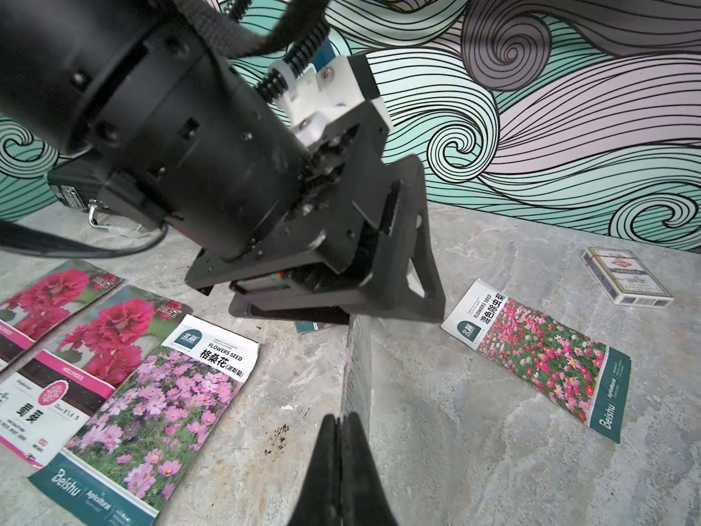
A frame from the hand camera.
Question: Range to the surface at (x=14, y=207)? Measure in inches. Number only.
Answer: 19.6

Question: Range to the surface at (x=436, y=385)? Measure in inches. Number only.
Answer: 12.3

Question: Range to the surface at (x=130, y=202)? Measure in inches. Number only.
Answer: 3.6

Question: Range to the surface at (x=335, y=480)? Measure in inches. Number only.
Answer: 2.8

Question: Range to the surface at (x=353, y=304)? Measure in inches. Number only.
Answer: 4.2

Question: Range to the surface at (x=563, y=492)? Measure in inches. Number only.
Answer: 10.0

